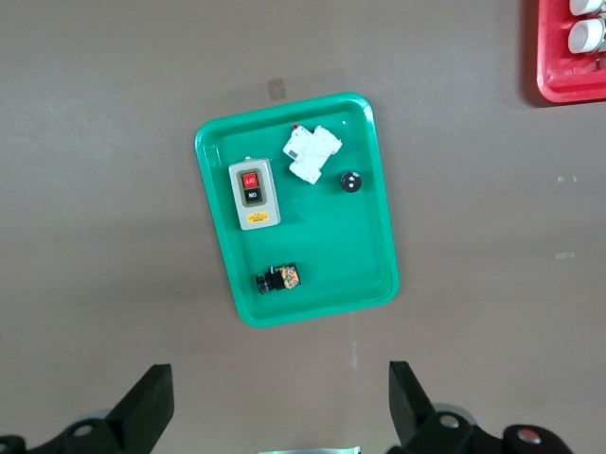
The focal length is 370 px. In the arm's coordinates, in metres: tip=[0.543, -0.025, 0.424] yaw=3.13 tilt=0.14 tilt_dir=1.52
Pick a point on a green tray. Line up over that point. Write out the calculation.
Green tray: pixel (333, 232)
Spot straight below the gripper: (300, 208)
Gap right in the picture ≈ 0.052 m
Gap up in the picture ≈ -0.039 m
Picture right, in the arm's axes = (cos(yaw), sin(yaw)) = (cos(3.13), sin(3.13)) = (-1.000, 0.012)
Picture up, in the arm's axes = (-sin(yaw), cos(yaw)) = (-0.012, -1.000)
Move = gap right × picture right + gap up × picture up = 0.052 × (-1.000, 0.012) + (-0.039) × (-0.012, -1.000) = (-0.052, 0.040) m
Goal = tip + move = (0.543, -0.025) + (-0.052, 0.040) = (0.491, 0.015) m
Distance to move = √((-0.052)² + 0.040²) = 0.066 m
Lined up already (within 0.02 m)? 0.066 ≥ 0.02, so no
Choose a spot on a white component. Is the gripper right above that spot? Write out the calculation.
White component: pixel (310, 150)
Spot straight below the gripper: (300, 208)
Gap right in the picture ≈ 0.017 m
Gap up in the picture ≈ 0.089 m
Picture right, in the arm's axes = (cos(yaw), sin(yaw)) = (cos(3.13), sin(3.13)) = (-1.000, 0.012)
Picture up, in the arm's axes = (-sin(yaw), cos(yaw)) = (-0.012, -1.000)
Move = gap right × picture right + gap up × picture up = 0.017 × (-1.000, 0.012) + 0.089 × (-0.012, -1.000) = (-0.018, -0.089) m
Goal = tip + move = (0.543, -0.025) + (-0.018, -0.089) = (0.525, -0.114) m
Distance to move = √((-0.018)² + (-0.089)²) = 0.091 m
Lined up (within 0.02 m)? 0.091 ≥ 0.02, so no
